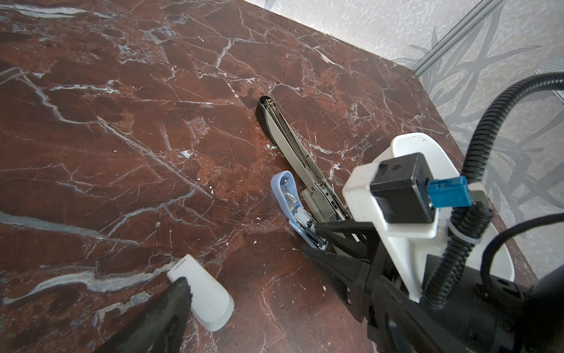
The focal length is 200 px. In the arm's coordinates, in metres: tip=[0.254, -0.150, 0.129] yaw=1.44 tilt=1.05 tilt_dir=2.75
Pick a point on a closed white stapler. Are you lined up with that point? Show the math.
Closed white stapler: at (204, 294)
Where the gripper would land if lowered vertically: (226, 295)
Offset right in the image ≈ -0.023 m
Offset up in the image ≈ 0.000 m
Image right, in the arm's axes = (cos(yaw), sin(yaw)) = (cos(1.44), sin(1.44)) = (0.130, 0.991)
Image up, in the arm's axes = (-sin(yaw), cos(yaw)) = (-0.991, 0.130)
Move = offset right × image right + offset up × image up = -0.023 × (0.130, 0.991) + 0.000 × (-0.991, 0.130) = (-0.003, -0.023) m
New position = tip + move = (0.254, -0.150) + (-0.003, -0.023) = (0.251, -0.173) m
Distance to move = √((-0.003)² + (-0.023)²) = 0.023 m
Lined up (within 0.02 m)? 0.023 ≥ 0.02, so no
